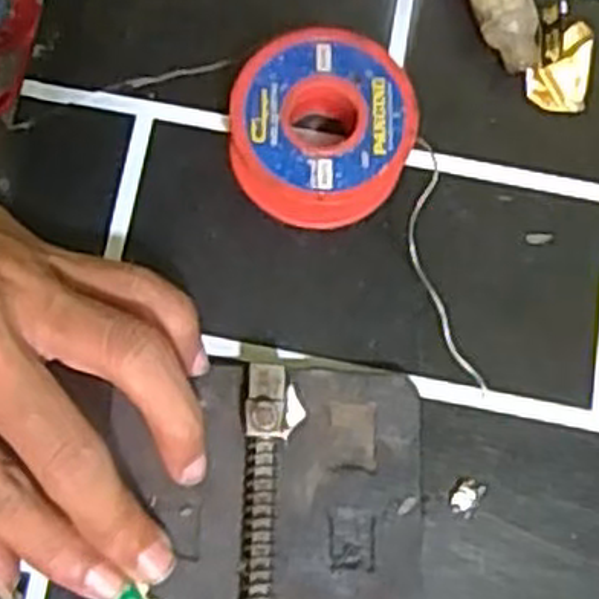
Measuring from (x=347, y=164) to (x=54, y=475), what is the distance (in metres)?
0.119

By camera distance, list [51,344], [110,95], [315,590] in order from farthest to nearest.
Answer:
[110,95] → [315,590] → [51,344]

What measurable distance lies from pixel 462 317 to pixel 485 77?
8.0 centimetres

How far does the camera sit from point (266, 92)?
298mm

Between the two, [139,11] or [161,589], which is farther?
[139,11]

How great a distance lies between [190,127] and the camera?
32.2cm

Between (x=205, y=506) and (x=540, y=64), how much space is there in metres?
0.171

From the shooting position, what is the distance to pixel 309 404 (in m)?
0.299

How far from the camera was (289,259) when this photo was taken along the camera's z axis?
0.315 metres

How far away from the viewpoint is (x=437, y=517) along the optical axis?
303mm

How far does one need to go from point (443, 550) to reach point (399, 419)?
0.128 ft

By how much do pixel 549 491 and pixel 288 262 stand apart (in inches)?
3.96

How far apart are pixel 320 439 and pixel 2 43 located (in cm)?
52.4

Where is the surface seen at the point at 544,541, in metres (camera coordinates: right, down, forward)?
(0.069, 0.068, 0.304)

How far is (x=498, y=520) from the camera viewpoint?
30.4 cm

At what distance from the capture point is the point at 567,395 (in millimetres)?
313

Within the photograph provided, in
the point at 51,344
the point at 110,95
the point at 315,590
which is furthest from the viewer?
the point at 110,95

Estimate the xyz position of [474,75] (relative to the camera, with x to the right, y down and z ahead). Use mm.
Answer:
(57, -73, 333)

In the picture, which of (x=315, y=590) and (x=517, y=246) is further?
(x=517, y=246)

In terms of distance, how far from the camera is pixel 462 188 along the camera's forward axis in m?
0.322

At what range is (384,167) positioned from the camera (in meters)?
0.296

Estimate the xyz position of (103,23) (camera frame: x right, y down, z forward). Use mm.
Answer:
(-64, -90, 325)

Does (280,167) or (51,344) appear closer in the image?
(51,344)
